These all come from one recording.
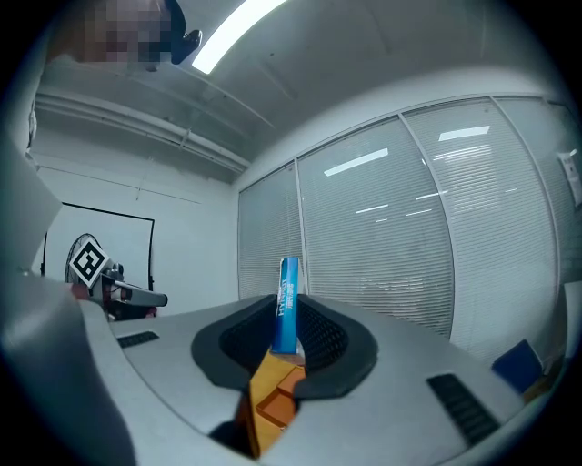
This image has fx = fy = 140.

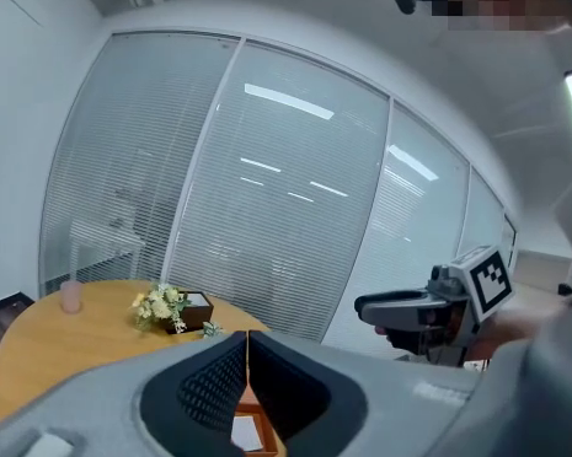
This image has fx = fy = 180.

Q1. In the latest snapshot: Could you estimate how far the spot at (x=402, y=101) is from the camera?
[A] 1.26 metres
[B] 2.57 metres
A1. A

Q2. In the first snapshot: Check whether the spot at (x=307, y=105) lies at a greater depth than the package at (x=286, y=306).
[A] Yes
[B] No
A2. A

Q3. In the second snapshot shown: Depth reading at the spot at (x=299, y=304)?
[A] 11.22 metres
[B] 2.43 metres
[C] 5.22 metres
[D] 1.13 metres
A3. D

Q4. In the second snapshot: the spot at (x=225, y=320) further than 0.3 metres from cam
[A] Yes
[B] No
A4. A

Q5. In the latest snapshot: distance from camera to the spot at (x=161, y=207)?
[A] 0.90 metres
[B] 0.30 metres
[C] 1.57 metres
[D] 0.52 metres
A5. A

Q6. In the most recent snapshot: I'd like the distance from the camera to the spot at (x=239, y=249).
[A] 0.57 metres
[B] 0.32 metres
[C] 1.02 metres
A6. C

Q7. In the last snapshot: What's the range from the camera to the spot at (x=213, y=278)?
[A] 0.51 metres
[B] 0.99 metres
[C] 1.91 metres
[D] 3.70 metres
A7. B

